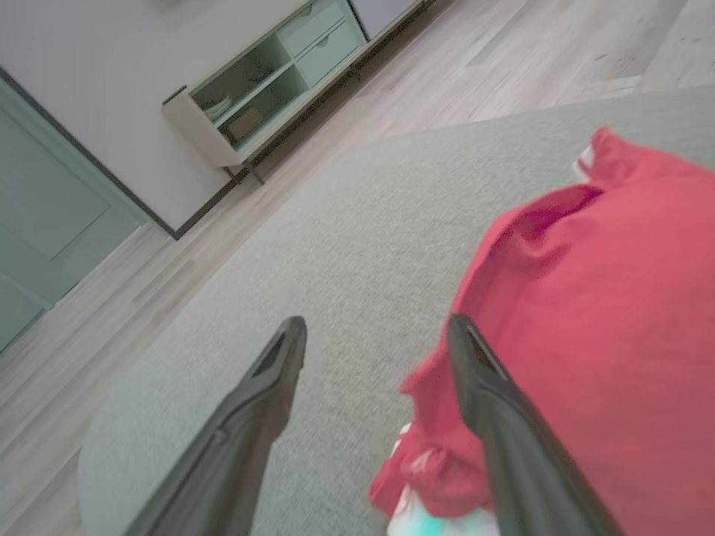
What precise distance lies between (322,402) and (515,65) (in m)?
1.45

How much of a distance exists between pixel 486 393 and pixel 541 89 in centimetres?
125.2

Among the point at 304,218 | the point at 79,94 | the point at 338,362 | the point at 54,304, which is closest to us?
the point at 338,362

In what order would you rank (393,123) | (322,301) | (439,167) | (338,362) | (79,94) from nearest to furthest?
1. (338,362)
2. (322,301)
3. (439,167)
4. (393,123)
5. (79,94)

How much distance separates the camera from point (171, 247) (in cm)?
203.8

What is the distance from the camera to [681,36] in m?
0.90

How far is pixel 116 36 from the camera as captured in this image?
5.700 feet

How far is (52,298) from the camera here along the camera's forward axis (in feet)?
7.68

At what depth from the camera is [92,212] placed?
231.2 centimetres

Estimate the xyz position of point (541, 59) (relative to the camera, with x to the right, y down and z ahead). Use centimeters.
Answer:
(60.2, -68.0, 121.3)

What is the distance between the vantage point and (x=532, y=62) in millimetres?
1234

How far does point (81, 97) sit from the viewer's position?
67.88 inches

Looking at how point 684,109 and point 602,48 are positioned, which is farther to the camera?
point 602,48

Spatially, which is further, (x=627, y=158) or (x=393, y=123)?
(x=393, y=123)

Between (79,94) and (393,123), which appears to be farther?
(79,94)

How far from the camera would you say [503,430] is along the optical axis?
6.8 cm

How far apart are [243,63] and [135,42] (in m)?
0.49

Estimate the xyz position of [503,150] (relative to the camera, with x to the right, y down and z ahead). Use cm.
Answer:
(10.7, -8.7, 27.3)

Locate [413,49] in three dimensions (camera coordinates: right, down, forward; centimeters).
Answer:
(31.9, -123.0, 214.2)

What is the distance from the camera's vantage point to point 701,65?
2.574 feet

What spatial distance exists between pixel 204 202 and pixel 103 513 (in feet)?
6.74

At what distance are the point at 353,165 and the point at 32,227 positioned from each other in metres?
2.54

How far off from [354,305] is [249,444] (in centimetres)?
15.8
